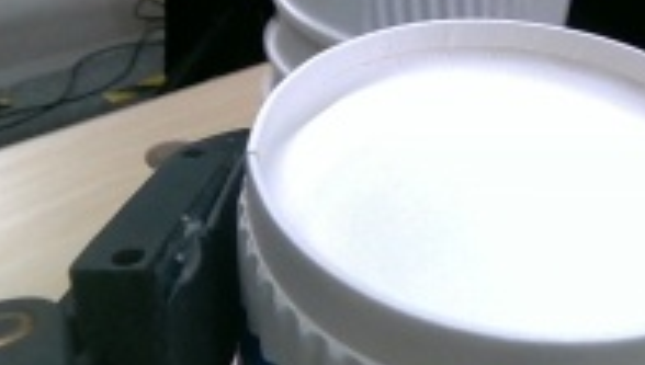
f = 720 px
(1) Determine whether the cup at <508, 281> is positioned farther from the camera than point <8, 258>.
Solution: no
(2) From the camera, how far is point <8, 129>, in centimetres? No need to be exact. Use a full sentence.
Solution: The z-distance from the camera to point <8, 129> is 178 centimetres.
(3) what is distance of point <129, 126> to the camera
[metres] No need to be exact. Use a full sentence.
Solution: The camera is separated from point <129, 126> by 0.62 metres.
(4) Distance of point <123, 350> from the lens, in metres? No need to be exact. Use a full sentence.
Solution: Point <123, 350> is at a depth of 0.08 metres.
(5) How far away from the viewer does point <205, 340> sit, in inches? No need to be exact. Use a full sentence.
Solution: The range from the camera to point <205, 340> is 3 inches.
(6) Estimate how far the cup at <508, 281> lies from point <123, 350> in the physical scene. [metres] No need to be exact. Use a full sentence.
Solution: Measured point to point, point <123, 350> and the cup at <508, 281> are 0.04 metres apart.
